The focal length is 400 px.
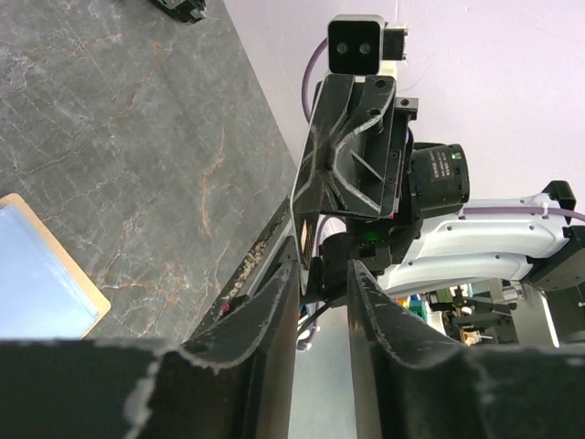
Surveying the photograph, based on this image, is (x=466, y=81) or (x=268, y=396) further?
(x=466, y=81)

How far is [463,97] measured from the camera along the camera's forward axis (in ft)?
2.140

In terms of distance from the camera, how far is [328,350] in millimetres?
669

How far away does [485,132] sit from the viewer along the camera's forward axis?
0.669 metres

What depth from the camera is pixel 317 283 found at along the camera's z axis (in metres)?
0.512

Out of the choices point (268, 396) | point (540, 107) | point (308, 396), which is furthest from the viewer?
point (540, 107)

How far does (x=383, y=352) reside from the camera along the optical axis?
70 millimetres

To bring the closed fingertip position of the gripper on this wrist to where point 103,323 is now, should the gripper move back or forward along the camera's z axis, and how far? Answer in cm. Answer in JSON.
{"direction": "forward", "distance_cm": 16.5}

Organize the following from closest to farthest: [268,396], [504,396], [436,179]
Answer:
[504,396] → [268,396] → [436,179]

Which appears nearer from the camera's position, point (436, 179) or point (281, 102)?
point (436, 179)

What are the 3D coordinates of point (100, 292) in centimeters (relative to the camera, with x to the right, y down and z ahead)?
(-14.5, 5.5, 31.3)

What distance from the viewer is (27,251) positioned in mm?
268

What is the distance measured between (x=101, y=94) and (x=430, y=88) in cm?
51.0

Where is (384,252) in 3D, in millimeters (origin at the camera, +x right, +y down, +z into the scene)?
(92, 33, 389)

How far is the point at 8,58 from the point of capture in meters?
0.304

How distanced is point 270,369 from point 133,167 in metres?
0.345

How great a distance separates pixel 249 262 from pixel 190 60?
0.271 m

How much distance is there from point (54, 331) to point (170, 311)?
0.115 meters

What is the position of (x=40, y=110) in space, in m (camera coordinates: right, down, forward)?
(-0.188, -0.082, 0.315)

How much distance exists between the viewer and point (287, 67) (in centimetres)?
70.9

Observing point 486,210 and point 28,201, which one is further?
point 486,210

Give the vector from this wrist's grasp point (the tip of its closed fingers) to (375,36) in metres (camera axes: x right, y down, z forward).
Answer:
(0.051, -0.158, 0.146)

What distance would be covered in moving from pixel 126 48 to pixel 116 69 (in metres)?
0.035

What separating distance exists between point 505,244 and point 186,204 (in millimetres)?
356

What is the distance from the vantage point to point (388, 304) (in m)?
0.100

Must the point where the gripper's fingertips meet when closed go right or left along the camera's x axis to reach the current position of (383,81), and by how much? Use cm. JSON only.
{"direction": "right", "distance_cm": 5.3}

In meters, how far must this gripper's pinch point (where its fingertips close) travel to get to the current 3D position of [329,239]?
0.364
